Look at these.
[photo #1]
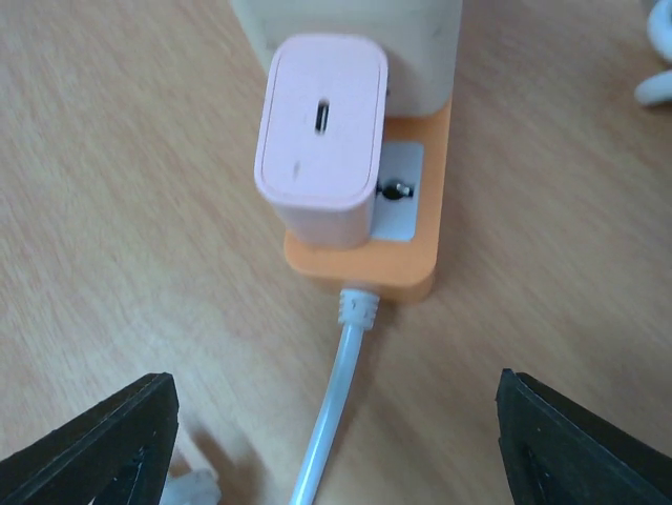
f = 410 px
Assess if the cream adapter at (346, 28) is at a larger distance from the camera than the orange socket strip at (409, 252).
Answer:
No
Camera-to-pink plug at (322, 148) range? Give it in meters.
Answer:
0.091
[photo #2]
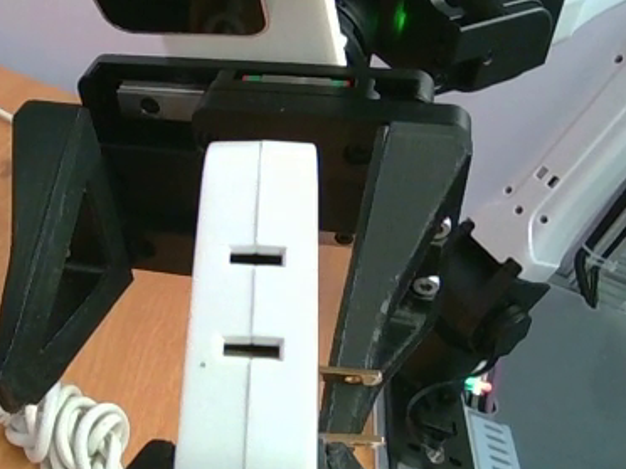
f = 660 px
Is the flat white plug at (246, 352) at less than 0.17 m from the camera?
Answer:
Yes
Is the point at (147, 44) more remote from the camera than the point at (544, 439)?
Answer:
Yes
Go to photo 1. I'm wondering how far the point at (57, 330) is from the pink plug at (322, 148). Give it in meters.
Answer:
0.153
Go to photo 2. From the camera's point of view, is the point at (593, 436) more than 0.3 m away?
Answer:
Yes
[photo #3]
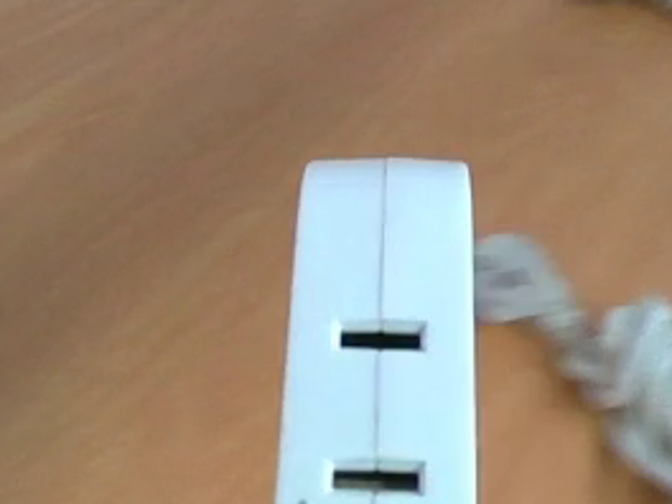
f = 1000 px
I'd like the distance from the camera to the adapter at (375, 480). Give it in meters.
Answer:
0.081
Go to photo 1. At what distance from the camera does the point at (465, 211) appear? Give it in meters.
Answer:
0.157
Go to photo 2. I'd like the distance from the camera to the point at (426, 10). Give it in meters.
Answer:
0.256
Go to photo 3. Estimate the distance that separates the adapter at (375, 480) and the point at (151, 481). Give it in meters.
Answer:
0.267
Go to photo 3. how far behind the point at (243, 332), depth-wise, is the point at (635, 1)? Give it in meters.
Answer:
0.217
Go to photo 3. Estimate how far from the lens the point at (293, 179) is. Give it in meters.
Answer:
0.443
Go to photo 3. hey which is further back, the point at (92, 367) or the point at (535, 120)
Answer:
point at (535, 120)
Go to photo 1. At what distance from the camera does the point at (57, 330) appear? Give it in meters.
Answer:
0.175
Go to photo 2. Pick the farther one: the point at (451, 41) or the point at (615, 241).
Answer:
point at (615, 241)
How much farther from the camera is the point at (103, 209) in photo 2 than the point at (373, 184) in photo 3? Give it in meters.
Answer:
0.090
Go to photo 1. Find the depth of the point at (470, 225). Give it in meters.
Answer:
0.155
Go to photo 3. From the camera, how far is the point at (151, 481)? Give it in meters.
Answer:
0.333
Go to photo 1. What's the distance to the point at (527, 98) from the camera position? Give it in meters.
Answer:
0.165
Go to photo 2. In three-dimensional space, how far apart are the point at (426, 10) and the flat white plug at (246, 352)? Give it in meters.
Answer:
0.207
